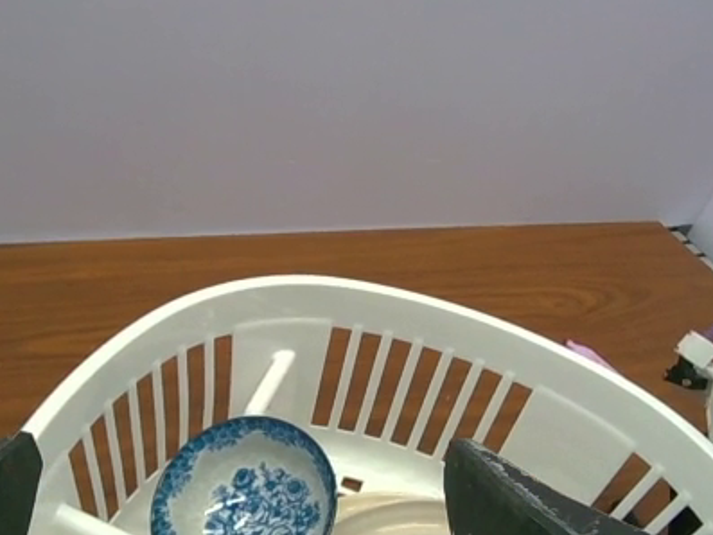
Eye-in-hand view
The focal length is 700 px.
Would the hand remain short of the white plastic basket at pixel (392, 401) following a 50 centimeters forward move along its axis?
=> No.
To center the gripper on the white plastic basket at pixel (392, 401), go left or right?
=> right
